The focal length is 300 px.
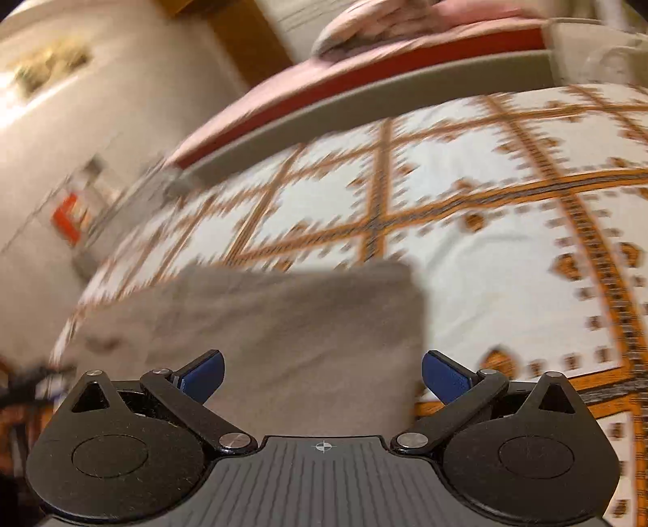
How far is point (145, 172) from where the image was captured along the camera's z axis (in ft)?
7.483

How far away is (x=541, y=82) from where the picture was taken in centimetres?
66.3

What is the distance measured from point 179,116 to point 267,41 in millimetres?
1599

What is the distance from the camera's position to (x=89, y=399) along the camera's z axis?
0.063 metres

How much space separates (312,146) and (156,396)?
0.560m

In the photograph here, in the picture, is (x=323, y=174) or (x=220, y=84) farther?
(x=220, y=84)

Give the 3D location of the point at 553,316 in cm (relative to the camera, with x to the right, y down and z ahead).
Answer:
(14.6, 2.3, 15.1)

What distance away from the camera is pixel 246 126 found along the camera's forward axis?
111.2cm

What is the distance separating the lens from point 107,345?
36.0 cm

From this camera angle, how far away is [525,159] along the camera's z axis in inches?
10.04

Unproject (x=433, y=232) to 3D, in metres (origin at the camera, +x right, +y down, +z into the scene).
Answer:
(0.096, -0.041, 0.250)

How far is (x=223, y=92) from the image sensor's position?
3514 mm

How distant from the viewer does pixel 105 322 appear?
399 millimetres

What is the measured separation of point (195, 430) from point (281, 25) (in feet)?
13.544

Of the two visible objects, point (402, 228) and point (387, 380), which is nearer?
point (387, 380)

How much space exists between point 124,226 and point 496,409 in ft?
7.739

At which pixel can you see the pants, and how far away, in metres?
[284,324], 0.251 metres

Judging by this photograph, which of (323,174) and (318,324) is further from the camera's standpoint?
(323,174)
